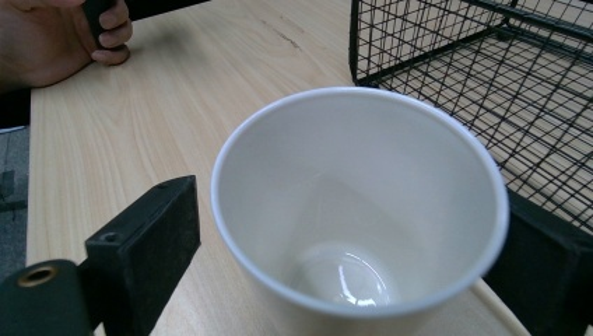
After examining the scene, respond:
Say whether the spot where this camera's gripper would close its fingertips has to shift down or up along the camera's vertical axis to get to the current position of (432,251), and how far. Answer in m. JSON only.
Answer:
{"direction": "down", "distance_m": 0.023}

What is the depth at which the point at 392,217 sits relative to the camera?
0.13m

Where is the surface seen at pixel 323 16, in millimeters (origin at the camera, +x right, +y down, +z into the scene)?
(35, -192, 384)

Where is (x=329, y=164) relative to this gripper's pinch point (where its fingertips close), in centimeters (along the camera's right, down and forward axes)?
(0.4, -0.8, 0.9)

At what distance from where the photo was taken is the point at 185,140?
0.799 feet

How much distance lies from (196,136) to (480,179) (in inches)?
8.36

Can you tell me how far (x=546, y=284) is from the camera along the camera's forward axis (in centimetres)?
6.4

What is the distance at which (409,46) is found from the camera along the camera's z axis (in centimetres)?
31.9

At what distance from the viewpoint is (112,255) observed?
5.9 centimetres

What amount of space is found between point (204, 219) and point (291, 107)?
0.12 m

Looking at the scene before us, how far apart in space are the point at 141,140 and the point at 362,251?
0.20 metres

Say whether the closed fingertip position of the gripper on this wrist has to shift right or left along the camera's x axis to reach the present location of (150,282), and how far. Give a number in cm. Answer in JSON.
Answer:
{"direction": "left", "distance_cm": 4.1}

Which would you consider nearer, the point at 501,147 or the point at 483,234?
the point at 483,234

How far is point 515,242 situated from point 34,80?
39.7cm

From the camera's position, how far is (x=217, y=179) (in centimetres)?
8.1

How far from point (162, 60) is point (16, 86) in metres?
0.14

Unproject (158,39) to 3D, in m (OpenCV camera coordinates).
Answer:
(-0.166, -0.155, 0.366)

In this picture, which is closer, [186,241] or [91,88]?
[186,241]

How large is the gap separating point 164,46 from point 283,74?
0.16 m

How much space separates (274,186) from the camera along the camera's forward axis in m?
0.12

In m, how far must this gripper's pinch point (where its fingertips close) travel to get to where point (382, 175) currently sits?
0.03

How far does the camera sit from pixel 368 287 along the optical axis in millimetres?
146

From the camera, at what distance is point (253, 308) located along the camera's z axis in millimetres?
155

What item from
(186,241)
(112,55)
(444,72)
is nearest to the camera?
(186,241)

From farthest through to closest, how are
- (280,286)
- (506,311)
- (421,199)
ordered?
(506,311), (421,199), (280,286)

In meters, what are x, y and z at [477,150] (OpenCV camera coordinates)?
(0.048, -0.005, 0.080)
